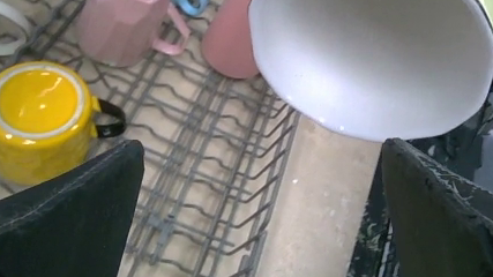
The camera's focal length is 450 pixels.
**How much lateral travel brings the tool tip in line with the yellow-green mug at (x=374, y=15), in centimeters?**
right by 4.2

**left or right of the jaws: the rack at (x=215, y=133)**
left

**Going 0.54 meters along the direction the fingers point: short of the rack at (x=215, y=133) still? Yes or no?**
no

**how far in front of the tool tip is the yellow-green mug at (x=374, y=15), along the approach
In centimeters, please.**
4.9

